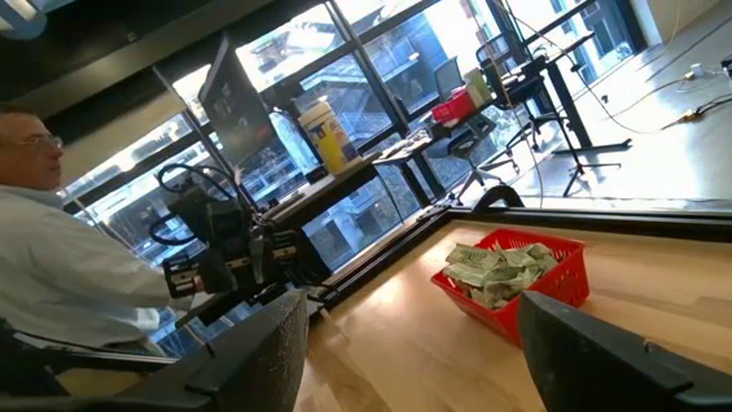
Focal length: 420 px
[INFO] the basket located at (562, 284) horizontal offset from tool tip: 16.1 centimeters right
[INFO] the basket located at (562, 284) forward offset from the fingertips along the approach axis: 25.2 centimeters
